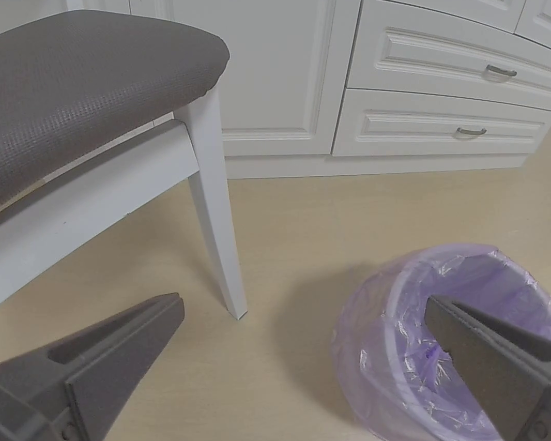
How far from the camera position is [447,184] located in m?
0.69

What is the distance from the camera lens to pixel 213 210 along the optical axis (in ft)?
0.78

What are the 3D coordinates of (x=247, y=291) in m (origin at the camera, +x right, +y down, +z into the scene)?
(-0.053, 0.133, 0.507)

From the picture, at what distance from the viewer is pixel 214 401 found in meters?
0.39

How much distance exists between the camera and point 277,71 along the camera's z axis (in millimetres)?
448

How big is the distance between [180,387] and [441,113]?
2.536 ft

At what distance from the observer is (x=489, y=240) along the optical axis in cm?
57.4

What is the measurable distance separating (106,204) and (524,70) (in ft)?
2.82

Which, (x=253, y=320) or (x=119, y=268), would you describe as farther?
(x=119, y=268)

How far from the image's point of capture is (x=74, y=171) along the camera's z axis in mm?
129

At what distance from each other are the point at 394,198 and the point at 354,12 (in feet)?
1.52

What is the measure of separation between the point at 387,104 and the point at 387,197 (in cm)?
24.7

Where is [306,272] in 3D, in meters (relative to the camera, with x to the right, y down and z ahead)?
(0.059, 0.103, 0.532)

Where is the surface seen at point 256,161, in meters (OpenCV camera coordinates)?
(-0.047, -0.142, 0.637)

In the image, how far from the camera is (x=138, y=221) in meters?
0.59

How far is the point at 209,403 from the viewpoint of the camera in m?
0.38

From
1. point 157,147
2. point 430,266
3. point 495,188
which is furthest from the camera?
point 495,188

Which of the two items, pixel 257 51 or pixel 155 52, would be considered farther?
pixel 257 51

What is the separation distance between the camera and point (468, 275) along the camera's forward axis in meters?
0.29

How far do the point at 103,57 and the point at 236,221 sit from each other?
499 mm

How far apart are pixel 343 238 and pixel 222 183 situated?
1.354ft

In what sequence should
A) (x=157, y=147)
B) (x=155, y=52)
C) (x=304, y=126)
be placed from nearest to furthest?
(x=155, y=52)
(x=157, y=147)
(x=304, y=126)

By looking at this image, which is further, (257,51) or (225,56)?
(257,51)
